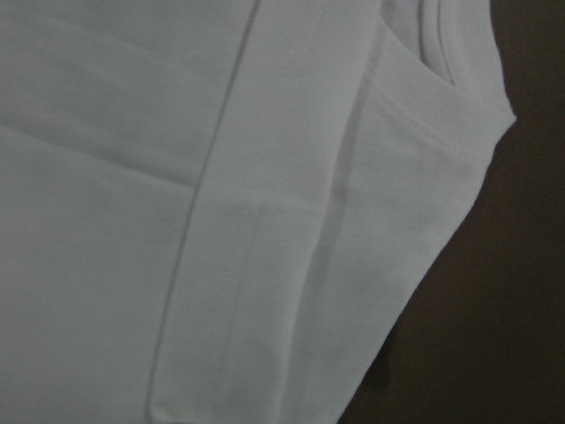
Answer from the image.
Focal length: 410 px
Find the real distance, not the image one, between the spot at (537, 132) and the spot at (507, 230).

48 mm

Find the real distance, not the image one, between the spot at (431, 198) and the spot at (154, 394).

130 mm

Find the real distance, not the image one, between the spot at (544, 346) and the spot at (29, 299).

212 mm

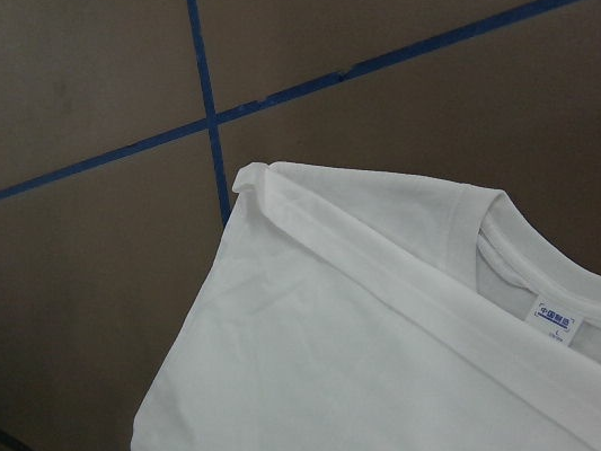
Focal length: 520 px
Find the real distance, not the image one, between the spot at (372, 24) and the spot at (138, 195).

259 mm

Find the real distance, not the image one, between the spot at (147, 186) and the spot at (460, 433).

337 mm

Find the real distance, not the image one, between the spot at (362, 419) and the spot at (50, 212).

375 mm

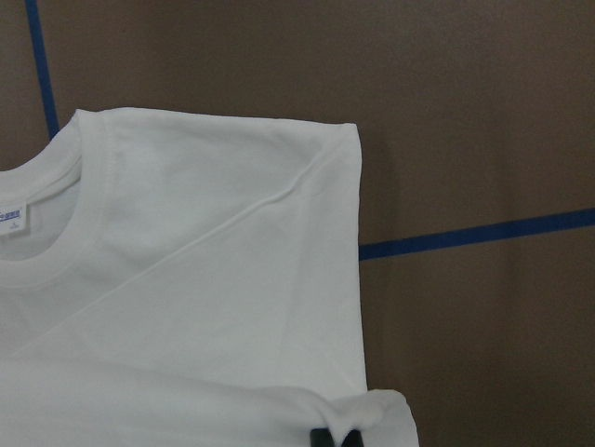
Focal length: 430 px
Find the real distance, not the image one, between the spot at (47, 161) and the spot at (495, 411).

362 mm

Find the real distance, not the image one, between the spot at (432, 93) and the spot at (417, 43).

33 mm

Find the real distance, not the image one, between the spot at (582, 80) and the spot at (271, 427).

254 mm

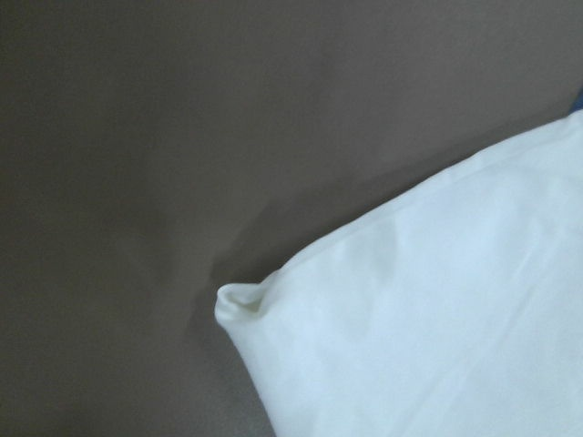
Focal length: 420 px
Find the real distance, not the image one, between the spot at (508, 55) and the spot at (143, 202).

179 mm

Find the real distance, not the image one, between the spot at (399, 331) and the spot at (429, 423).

55 mm

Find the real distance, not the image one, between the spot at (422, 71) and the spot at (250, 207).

99 mm

